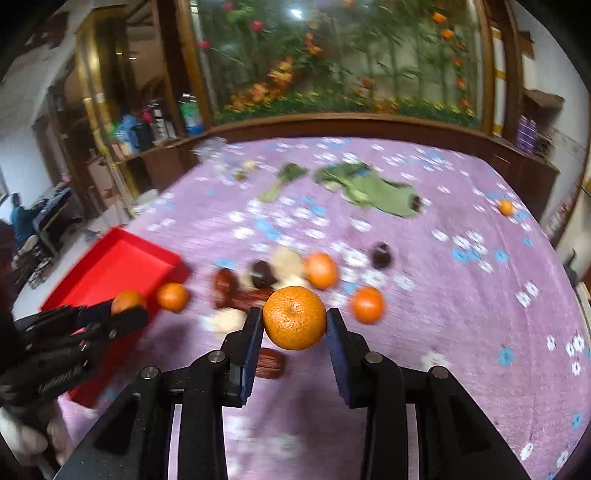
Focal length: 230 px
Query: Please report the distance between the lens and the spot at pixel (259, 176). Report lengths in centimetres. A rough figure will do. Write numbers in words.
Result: Forty-seven centimetres
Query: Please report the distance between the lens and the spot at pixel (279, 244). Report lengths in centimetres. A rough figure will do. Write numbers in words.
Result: Twenty-nine centimetres
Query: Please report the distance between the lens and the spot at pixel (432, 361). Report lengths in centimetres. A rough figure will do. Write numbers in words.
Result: Fifteen centimetres
